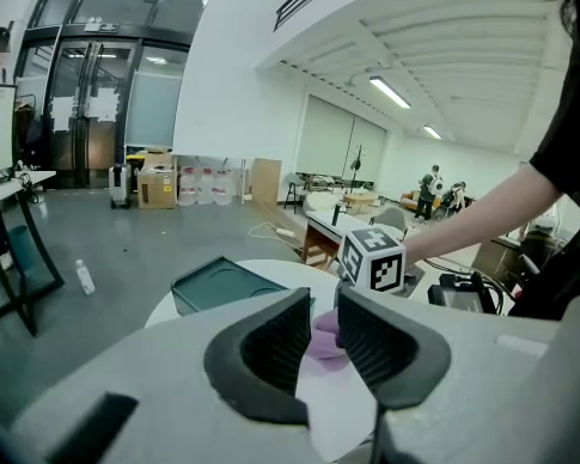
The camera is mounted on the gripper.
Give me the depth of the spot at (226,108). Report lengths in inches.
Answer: 102.8 in
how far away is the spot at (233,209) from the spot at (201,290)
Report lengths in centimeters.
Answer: 253.0 cm
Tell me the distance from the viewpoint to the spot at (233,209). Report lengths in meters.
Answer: 2.738 m
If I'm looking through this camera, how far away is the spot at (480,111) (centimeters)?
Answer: 170.5 cm
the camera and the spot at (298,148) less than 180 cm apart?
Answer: nope
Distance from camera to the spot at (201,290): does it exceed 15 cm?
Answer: yep
